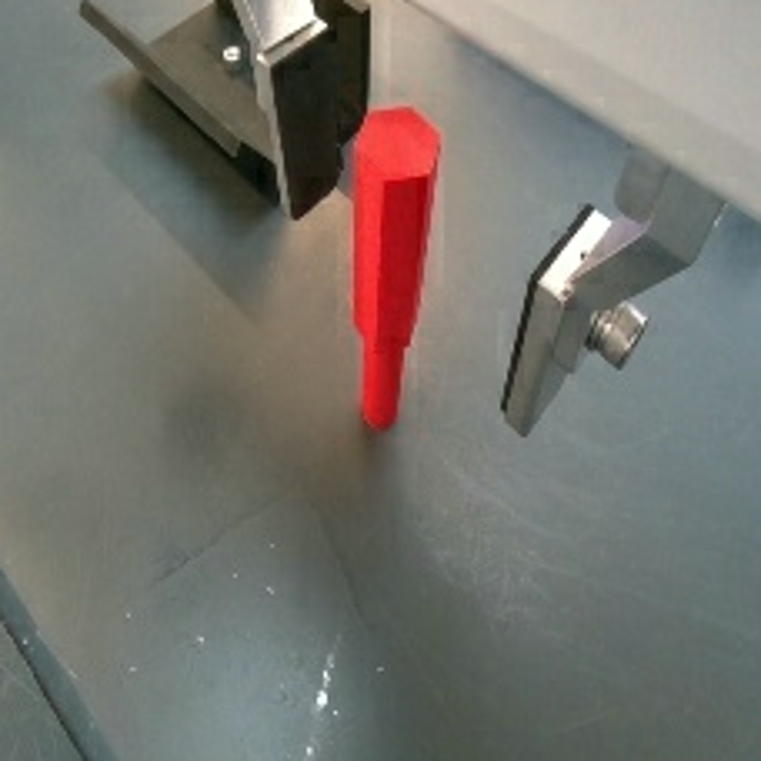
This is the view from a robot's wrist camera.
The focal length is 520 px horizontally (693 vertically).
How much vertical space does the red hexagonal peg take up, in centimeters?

10.0 centimetres

